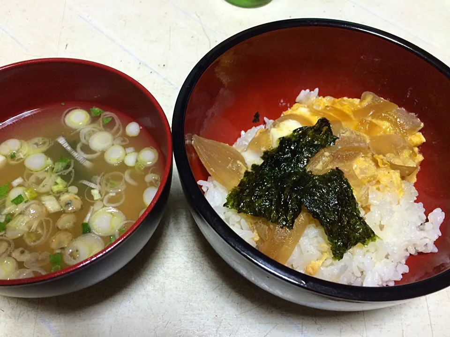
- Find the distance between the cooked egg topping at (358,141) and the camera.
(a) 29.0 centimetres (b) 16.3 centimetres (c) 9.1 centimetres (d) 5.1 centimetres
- (a)
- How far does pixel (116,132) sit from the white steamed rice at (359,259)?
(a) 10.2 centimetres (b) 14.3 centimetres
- (b)
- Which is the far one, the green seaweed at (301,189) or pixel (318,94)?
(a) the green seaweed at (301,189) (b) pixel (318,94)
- (b)
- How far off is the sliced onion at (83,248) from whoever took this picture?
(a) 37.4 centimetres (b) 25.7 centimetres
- (b)
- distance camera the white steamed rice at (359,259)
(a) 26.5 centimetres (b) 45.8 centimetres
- (a)
